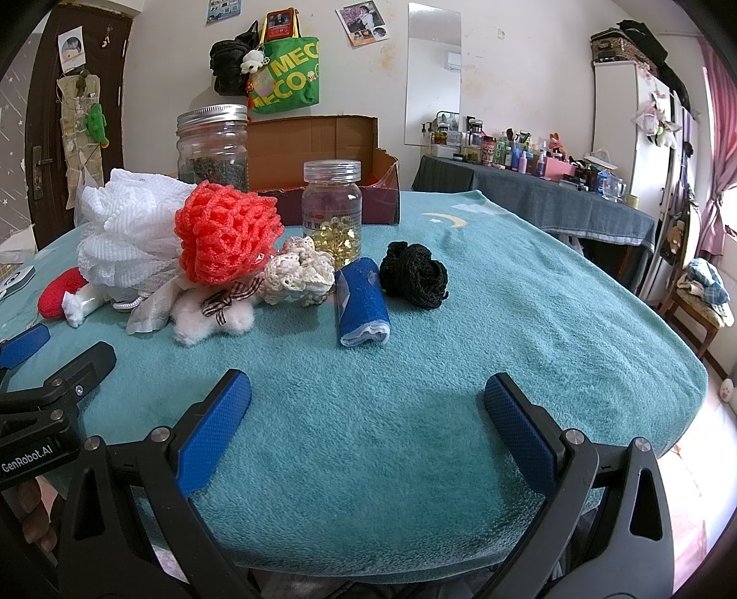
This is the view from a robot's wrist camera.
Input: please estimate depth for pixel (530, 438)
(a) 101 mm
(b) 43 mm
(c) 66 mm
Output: c
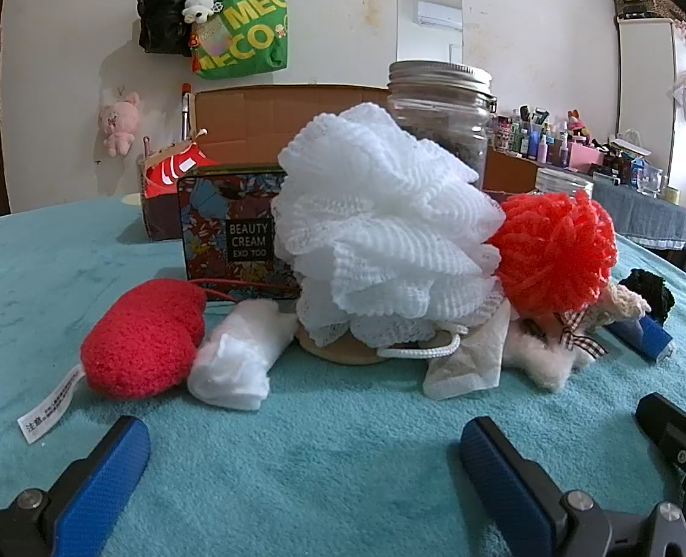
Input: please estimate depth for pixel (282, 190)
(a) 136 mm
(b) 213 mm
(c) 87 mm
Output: a
